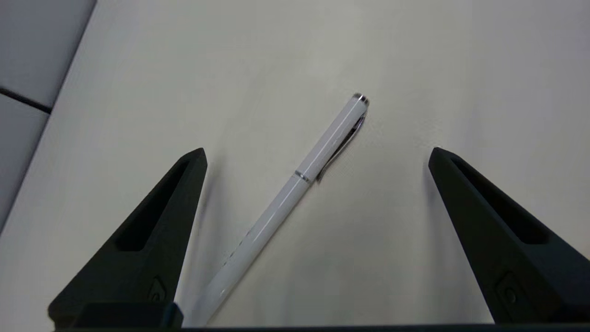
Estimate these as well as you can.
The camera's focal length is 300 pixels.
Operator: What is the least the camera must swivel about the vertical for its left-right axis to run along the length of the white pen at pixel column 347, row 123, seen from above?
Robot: Around 52°
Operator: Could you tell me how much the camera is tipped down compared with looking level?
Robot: Around 77°
